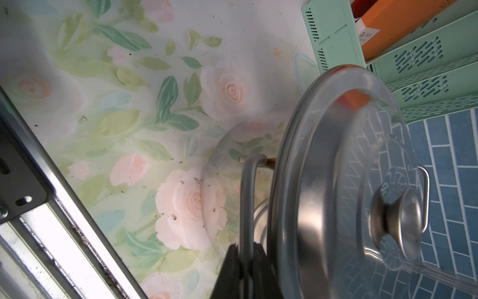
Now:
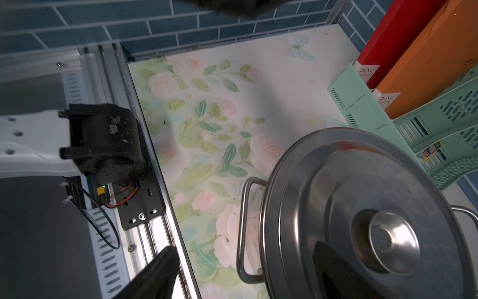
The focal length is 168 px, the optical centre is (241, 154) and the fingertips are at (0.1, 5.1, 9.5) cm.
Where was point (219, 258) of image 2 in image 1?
[164, 241]
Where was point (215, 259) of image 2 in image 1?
[159, 244]
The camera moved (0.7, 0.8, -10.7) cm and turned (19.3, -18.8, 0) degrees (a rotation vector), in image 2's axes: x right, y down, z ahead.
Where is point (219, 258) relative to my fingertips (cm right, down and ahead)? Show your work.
Match in image 1: (164, 241)
Lens distortion: small
Corrected for the turn = (164, 241) rotated by (-19.3, 18.8, 0) degrees = (213, 316)
Parallax in y = 316 − 258 = 58 px
Pixels from centre = 316 − 154 = 162 px
Depth = (focal length × move down − pixels from centre × move ahead) / parallax = (168 × 0.8 − 162 × (-10.7)) / 58 = (134.4 − (-1733.4)) / 58 = 1867.8 / 58 = 32.2 cm
Right of the camera ≈ -4.2 cm
Down from the camera ≈ 18.6 cm
Offset = (right, down, depth) − fingertips = (-4.2, 18.6, 32.2) − (0.1, 5.1, 9.5) = (-4.3, 13.5, 22.7) cm
If I closed now, would that point be between the fingertips? no
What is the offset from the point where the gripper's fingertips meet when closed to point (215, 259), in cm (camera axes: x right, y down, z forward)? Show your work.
Match in image 1: (159, 244)
Lens distortion: small
Corrected for the turn = (159, 244) rotated by (-19.3, 18.8, 0) degrees = (207, 319)
Parallax in y = 319 − 259 = 60 px
Pixels from centre = 319 − 154 = 165 px
Depth = (focal length × move down − pixels from centre × move ahead) / parallax = (168 × 0.8 − 165 × (-10.7)) / 60 = (134.4 − (-1765.5)) / 60 = 1899.9 / 60 = 31.7 cm
Right of the camera ≈ -4.9 cm
Down from the camera ≈ 18.4 cm
Offset = (right, down, depth) − fingertips = (-4.9, 18.4, 31.7) − (0.1, 5.1, 9.5) = (-5.0, 13.3, 22.2) cm
If I closed now, would that point be between the fingertips? no
